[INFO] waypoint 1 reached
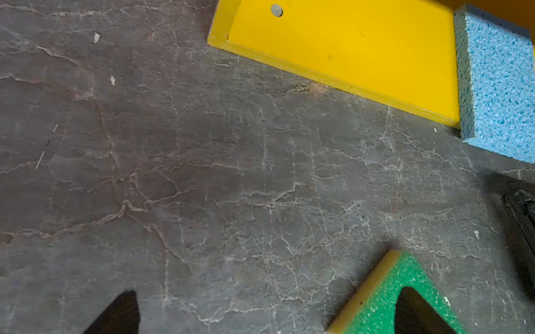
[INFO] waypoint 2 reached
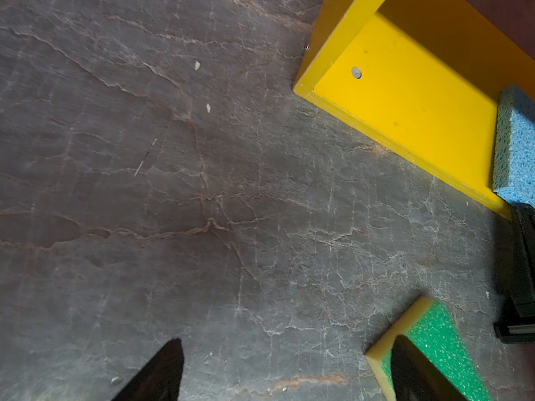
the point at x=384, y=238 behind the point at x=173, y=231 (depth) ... 4.5 cm.
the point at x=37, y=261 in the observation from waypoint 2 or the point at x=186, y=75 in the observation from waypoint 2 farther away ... The point at x=186, y=75 in the observation from waypoint 2.
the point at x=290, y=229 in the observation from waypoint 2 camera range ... 19.1 cm.
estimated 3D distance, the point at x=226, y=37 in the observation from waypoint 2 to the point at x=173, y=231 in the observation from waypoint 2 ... 13.5 cm.
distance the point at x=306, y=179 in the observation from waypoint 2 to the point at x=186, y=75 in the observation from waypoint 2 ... 10.5 cm.
